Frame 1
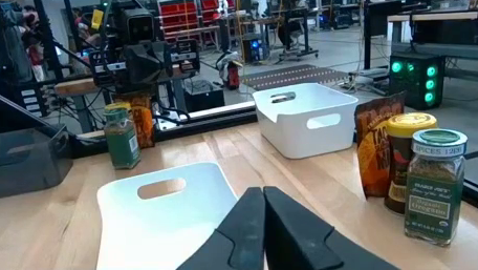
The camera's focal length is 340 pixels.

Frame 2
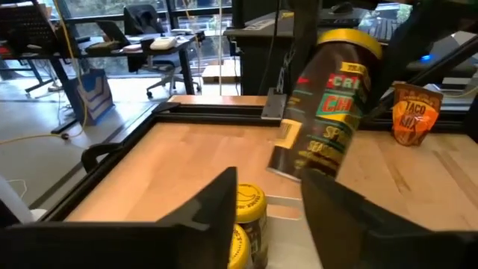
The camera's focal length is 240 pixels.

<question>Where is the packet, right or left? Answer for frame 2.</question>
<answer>right</answer>
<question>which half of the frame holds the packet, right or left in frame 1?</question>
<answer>right</answer>
